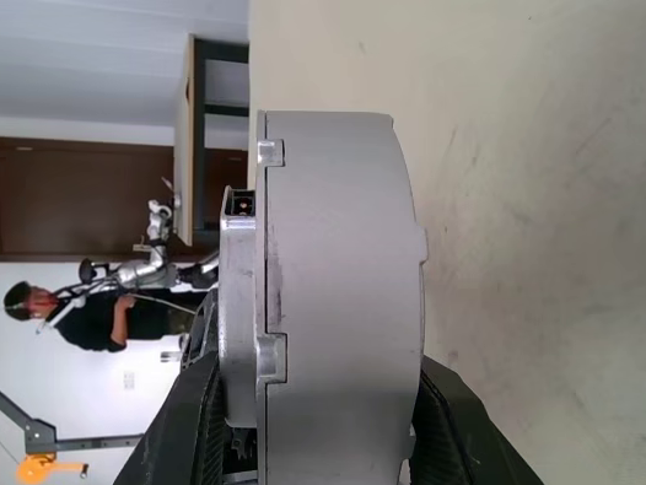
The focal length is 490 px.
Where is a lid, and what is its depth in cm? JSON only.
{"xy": [238, 307], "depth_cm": 8.5}
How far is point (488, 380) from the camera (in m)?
0.20
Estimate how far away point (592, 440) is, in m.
0.16
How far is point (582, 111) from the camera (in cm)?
15.5
